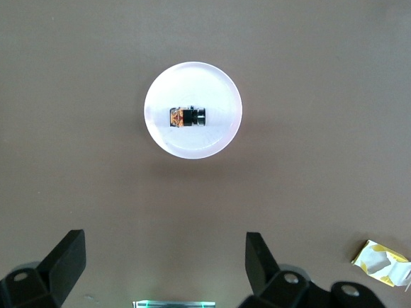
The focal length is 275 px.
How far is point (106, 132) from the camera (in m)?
0.543
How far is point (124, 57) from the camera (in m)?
0.507
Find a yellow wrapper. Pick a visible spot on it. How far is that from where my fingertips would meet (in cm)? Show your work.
Where the fingertips would meet: at (168, 238), depth ≈ 16.4 cm
Yellow wrapper: at (381, 263), depth ≈ 59.4 cm
Forward = object depth - fingertip depth = 59.4 - 16.4 = 43.0 cm
Right of the fingertips ≈ 43.9 cm
Down from the fingertips ≈ 21.3 cm
Distance = √(forward² + right² + down²) = √(43.0² + 43.9² + 21.3²) = 65.0 cm
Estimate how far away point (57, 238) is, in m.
0.602
